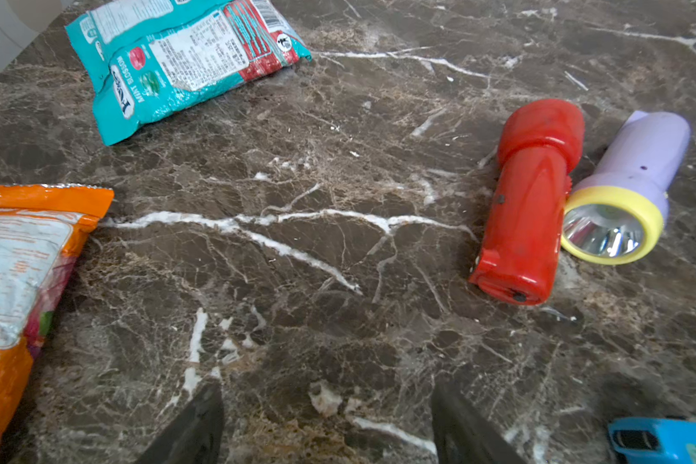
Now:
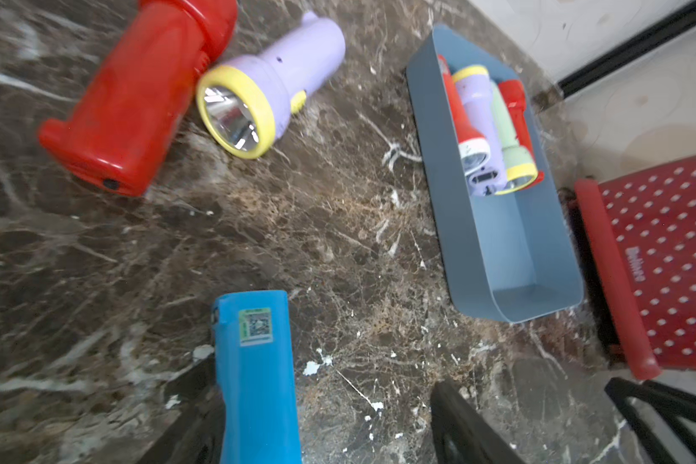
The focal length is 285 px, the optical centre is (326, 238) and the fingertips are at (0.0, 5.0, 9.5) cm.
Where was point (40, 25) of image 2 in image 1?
[430, 178]
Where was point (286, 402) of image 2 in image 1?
out of view
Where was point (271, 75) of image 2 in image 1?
[652, 186]
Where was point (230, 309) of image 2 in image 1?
[673, 440]
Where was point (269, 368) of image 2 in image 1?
out of view
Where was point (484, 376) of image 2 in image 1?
out of view
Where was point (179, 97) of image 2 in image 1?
[560, 219]
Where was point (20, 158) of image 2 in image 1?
[438, 274]
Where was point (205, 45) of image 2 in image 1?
[567, 170]
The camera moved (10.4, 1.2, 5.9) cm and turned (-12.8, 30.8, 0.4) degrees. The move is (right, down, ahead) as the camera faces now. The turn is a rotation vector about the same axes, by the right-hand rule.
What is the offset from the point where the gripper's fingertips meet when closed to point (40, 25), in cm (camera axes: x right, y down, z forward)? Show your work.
Same point in image 1: (430, 178)
Lens distortion: small
Without the rotation = (430, 178) rotated by (12.8, -30.8, -0.4) degrees = (272, 110)
Disparity in x = 272 - 40 = 232 px
Pixels from centre = 272 - 326 = -54 px
Depth = (focal length × move right - pixels from centre × move ahead) / disparity = (285 × 10.4 - (-54) × 5.9) / 232 = (2964 - (-318.6)) / 232 = 3282.6 / 232 = 14.1 cm
Right of the camera ≈ -14.2 cm
Down from the camera ≈ -9.9 cm
Offset = (right, down, depth) - fingertips = (-14.2, -9.9, 14.1) - (0.0, 5.0, 9.5) = (-14.2, -14.9, 4.6) cm
Between the fingers? no
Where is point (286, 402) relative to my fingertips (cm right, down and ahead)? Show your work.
Same point in image 1: out of view, so can't triangulate
Depth by eye ≈ 12.9 cm
Right of the camera ≈ -1.8 cm
Down from the camera ≈ 6.9 cm
Offset = (right, down, depth) - fingertips = (-1.8, 6.9, 12.9) - (0.0, 5.0, 9.5) = (-1.8, 1.9, 3.4) cm
Between the fingers? no
